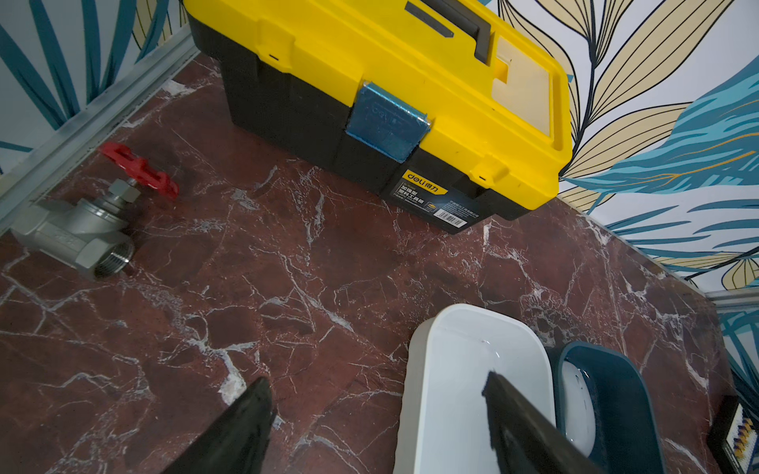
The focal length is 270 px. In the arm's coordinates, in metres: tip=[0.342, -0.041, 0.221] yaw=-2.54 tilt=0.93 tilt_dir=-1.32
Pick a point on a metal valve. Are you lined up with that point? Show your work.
Metal valve: at (77, 232)
Where the gripper would land if it went straight down: (296, 364)
Offset right in the picture ≈ -0.183 m
Offset up in the picture ≈ 0.094 m
Picture right, in the arm's axes = (cos(yaw), sin(yaw)) = (cos(-2.54), sin(-2.54)) = (-0.824, -0.566)
Picture up, in the arm's axes = (-sin(yaw), cos(yaw)) = (0.566, -0.824)
Move = offset right * picture right + offset up * picture up = -0.183 * (-0.824, -0.566) + 0.094 * (0.566, -0.824) = (0.204, 0.026) m
Goal = tip + move = (0.342, -0.041) + (0.204, 0.026) = (0.546, -0.015) m
Distance to move = sqrt(0.204^2 + 0.026^2) = 0.206 m
Lined up (within 0.02 m)? 0.206 >= 0.02, so no
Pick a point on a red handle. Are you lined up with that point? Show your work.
Red handle: at (151, 178)
Where the gripper would land if it went straight down: (296, 364)
Offset right in the picture ≈ -0.143 m
Offset up in the picture ≈ 0.142 m
Picture right, in the arm's axes = (cos(yaw), sin(yaw)) = (cos(-2.54), sin(-2.54)) = (-0.824, -0.566)
Picture up, in the arm's axes = (-sin(yaw), cos(yaw)) = (0.566, -0.824)
Move = offset right * picture right + offset up * picture up = -0.143 * (-0.824, -0.566) + 0.142 * (0.566, -0.824) = (0.198, -0.036) m
Goal = tip + move = (0.342, -0.041) + (0.198, -0.036) = (0.540, -0.077) m
Distance to move = sqrt(0.198^2 + (-0.036)^2) = 0.201 m
Lined up (within 0.02 m)? 0.201 >= 0.02, so no
